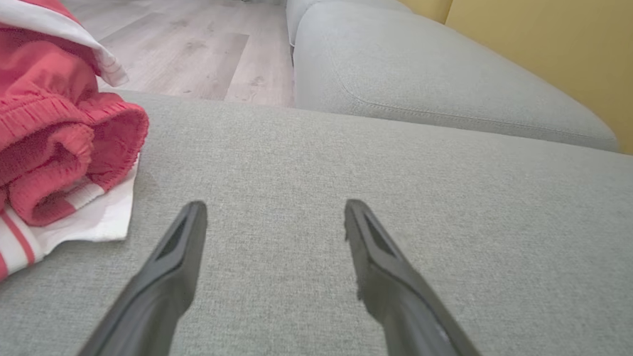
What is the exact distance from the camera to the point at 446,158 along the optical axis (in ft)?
1.160

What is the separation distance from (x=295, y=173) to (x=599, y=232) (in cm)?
24.2

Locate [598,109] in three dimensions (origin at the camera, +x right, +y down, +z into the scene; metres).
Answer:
(0.604, -0.147, 0.802)

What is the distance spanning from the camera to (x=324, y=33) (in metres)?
1.012

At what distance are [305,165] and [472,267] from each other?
5.60 inches

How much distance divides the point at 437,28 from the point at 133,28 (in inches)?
65.66

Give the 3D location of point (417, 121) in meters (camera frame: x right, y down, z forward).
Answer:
(0.170, -0.096, 0.618)

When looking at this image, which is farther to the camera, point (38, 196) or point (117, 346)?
point (38, 196)

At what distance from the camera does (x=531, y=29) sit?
1.034m

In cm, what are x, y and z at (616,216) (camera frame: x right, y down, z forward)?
(25.4, 3.3, 31.7)

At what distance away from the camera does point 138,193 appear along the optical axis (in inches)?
8.95

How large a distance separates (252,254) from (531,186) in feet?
0.875

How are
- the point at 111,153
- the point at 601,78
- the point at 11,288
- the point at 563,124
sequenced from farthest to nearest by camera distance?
1. the point at 601,78
2. the point at 563,124
3. the point at 111,153
4. the point at 11,288

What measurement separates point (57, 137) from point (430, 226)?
0.789ft

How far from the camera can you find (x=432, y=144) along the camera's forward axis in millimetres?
381

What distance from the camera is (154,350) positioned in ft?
0.209

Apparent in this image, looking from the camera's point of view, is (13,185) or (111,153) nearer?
(13,185)

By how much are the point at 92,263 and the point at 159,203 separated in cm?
5.8

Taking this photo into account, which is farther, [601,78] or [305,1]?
[305,1]

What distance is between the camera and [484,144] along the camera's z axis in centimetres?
41.0

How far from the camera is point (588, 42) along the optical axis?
84.9cm

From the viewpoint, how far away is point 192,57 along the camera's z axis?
1644 millimetres

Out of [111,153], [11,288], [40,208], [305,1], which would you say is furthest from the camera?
[305,1]
